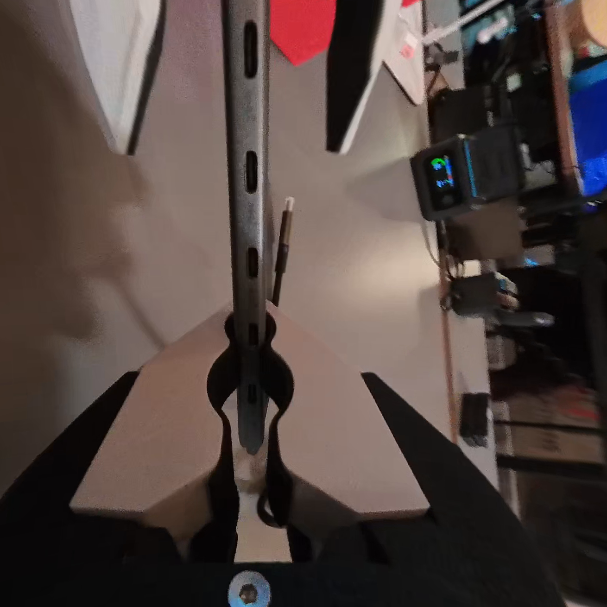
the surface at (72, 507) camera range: 57 millimeters
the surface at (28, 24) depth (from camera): 138 millimeters
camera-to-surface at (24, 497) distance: 57 millimeters
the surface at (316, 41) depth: 266 millimeters
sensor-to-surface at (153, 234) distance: 169 millimeters
